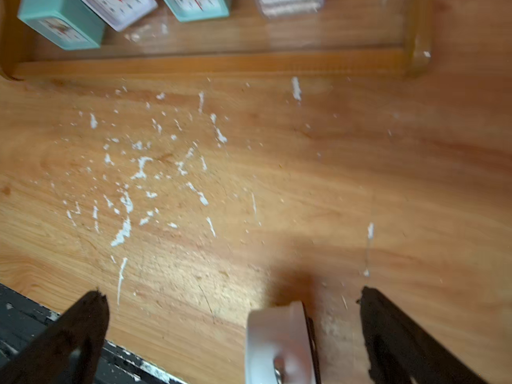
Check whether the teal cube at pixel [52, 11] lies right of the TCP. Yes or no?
no
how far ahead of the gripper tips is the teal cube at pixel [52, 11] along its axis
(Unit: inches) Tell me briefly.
Close to 9.4 inches.
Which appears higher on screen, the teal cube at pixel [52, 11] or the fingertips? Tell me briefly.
In the image, the teal cube at pixel [52, 11] appears higher than the fingertips.
